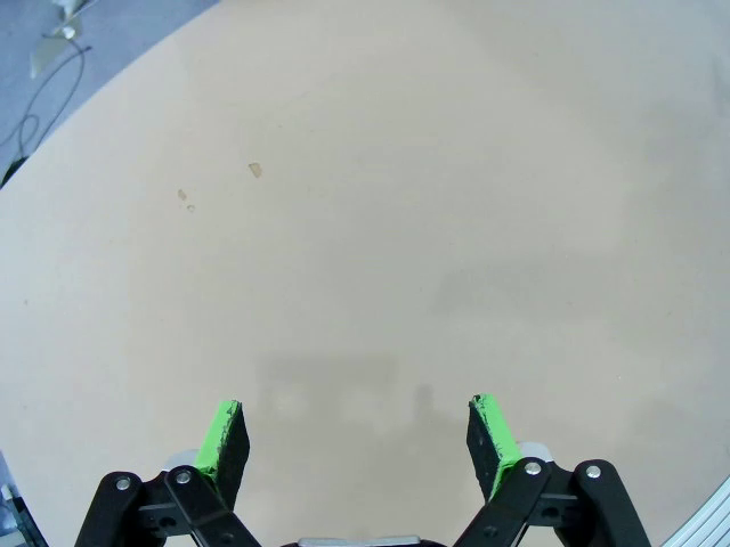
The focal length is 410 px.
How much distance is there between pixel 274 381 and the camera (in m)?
0.25

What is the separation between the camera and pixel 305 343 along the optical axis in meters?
0.26

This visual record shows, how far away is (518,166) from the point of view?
0.854ft

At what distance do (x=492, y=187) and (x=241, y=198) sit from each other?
0.17m

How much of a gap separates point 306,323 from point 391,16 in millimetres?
256

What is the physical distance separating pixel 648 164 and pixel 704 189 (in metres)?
0.06

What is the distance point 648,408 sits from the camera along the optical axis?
0.22 m

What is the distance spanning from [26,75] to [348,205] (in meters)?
2.18

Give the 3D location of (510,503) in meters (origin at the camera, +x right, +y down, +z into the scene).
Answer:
(0.035, 0.050, 0.080)

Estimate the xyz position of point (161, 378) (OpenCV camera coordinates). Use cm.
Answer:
(-13.6, 6.7, 26.1)

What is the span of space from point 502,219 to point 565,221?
0.04 meters

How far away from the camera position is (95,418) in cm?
26.0

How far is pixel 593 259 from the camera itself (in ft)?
0.80

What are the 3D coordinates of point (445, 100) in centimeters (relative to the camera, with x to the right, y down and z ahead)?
(6.4, -13.1, 27.4)

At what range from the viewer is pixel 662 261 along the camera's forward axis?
238 mm

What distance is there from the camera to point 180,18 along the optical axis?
1.33 meters

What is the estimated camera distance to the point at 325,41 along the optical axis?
11.59 inches
